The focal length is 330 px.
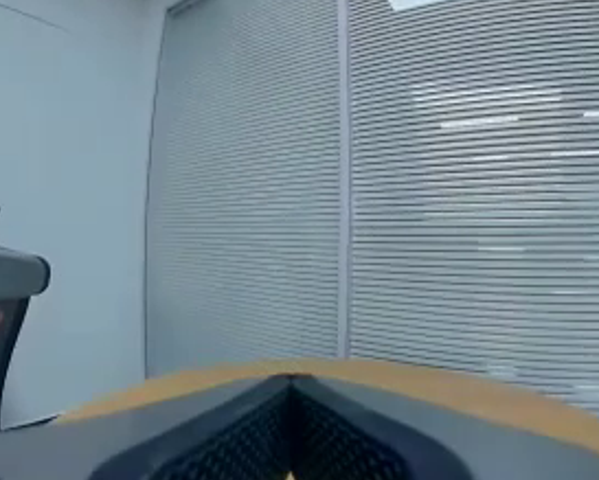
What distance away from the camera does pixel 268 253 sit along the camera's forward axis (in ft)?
4.01

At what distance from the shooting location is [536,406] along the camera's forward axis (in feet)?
1.82

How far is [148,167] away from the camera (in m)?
1.62

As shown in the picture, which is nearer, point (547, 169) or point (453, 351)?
point (547, 169)

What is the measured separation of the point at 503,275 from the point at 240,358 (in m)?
1.00

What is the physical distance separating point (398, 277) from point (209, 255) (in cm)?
78.9

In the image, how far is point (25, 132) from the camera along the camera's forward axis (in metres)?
1.27

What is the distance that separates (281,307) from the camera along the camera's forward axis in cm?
118.8

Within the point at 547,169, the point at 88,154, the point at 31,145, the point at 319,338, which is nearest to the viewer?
the point at 547,169

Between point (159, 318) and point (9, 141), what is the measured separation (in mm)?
1121

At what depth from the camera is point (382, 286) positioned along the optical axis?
1002 millimetres

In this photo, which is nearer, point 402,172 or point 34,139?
point 402,172

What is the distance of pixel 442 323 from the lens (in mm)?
909

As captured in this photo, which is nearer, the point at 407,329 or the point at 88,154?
the point at 407,329

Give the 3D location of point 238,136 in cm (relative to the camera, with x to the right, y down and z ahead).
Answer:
(-25.3, -42.2, 130.5)

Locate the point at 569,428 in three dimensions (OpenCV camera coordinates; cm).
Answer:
(48.0, 34.7, 45.4)

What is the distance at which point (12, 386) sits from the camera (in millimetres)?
1170

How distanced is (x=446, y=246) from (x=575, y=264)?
0.36 meters

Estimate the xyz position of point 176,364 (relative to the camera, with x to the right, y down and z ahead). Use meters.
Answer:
(-0.587, 0.603, 1.496)

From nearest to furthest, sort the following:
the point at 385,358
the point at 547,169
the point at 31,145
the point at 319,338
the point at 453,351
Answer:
the point at 547,169 → the point at 453,351 → the point at 385,358 → the point at 319,338 → the point at 31,145

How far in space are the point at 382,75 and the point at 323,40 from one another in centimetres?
29.6

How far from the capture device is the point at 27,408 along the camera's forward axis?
1212 millimetres

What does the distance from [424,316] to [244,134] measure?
3.121 ft
